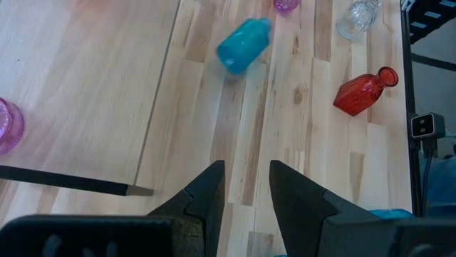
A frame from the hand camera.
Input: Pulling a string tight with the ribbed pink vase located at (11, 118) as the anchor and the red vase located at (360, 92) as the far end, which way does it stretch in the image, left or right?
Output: right
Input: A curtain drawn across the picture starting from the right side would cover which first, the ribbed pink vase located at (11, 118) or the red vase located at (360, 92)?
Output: the red vase
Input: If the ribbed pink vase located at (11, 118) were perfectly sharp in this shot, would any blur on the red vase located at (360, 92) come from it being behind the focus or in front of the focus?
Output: behind the focus
